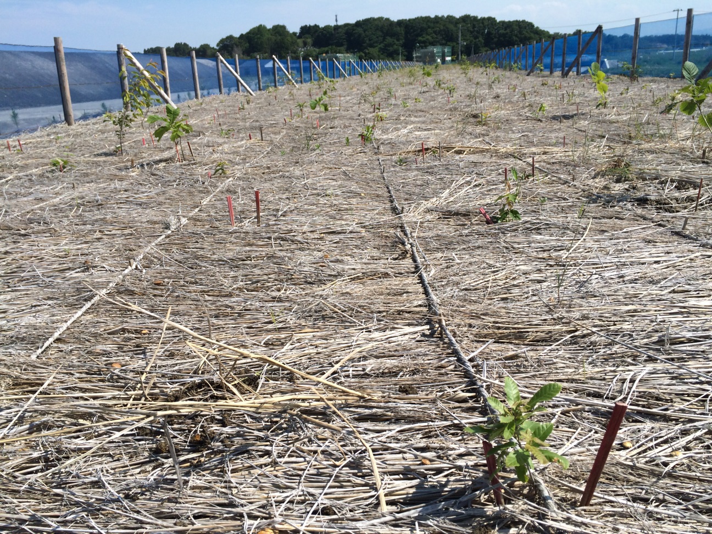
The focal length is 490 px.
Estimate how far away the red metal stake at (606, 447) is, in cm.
126.0
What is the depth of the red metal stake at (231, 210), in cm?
367.8
